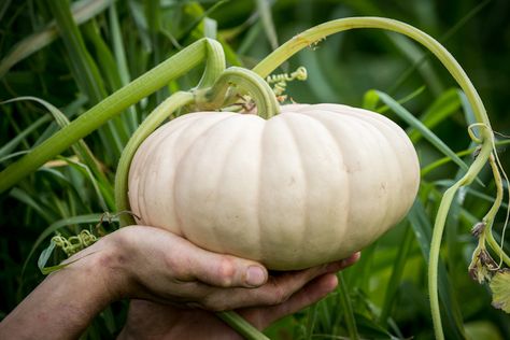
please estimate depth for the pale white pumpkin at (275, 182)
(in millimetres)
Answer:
Its depth is about 852 mm.
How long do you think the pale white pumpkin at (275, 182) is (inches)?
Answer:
I'd put the pale white pumpkin at (275, 182) at 8.1 in.
